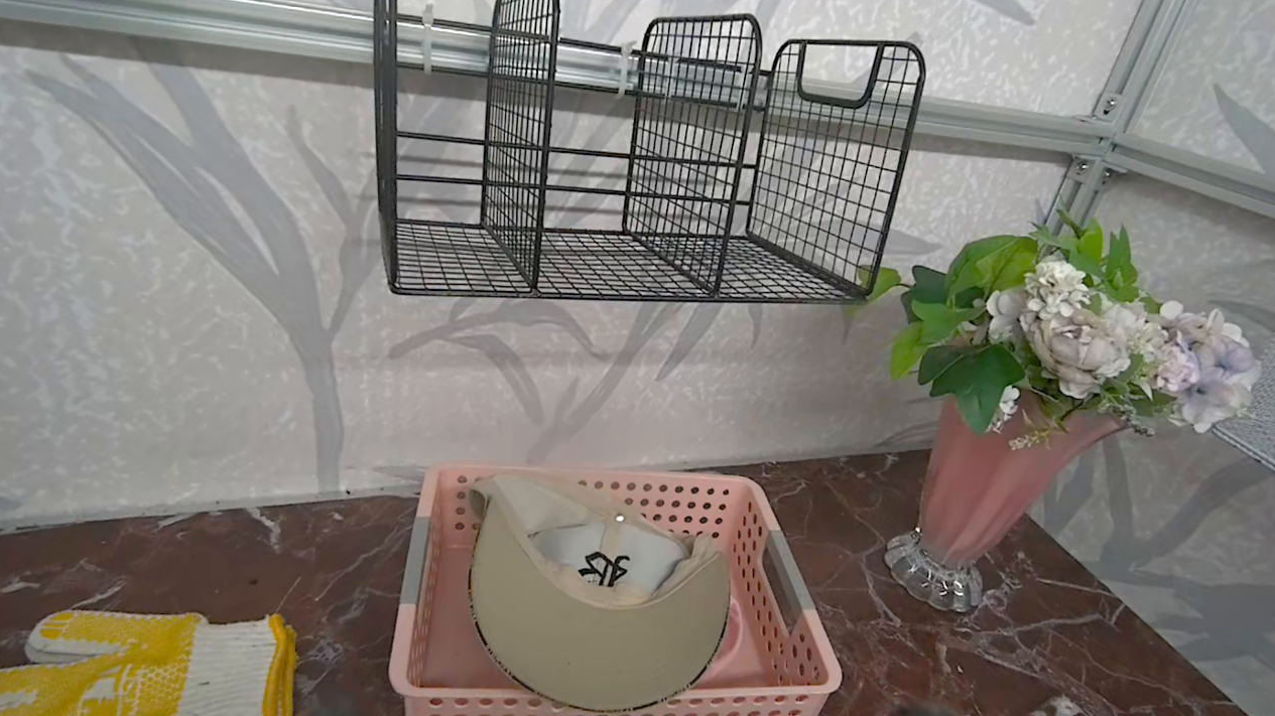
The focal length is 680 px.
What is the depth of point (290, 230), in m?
0.552
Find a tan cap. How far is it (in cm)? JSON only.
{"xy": [602, 649], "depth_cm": 42.3}
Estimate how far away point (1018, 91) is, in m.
0.725
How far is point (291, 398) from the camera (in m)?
0.615
